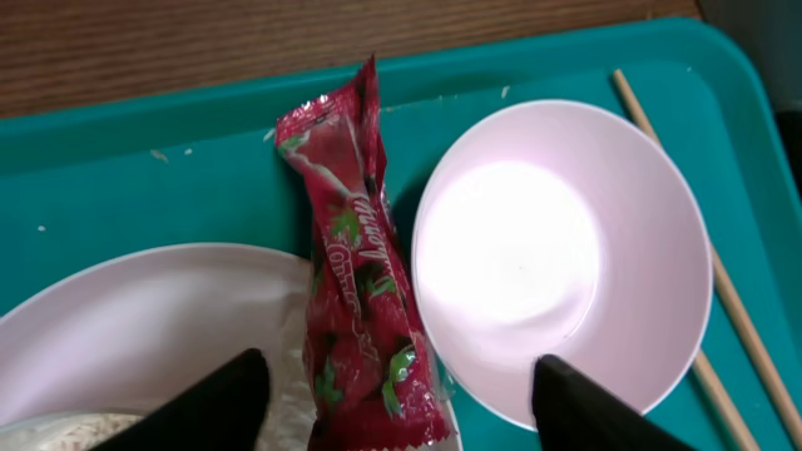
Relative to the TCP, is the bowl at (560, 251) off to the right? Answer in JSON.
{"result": true}
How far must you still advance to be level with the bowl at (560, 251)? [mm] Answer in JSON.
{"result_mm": 98}
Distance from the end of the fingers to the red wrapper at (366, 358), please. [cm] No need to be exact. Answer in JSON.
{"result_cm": 1}
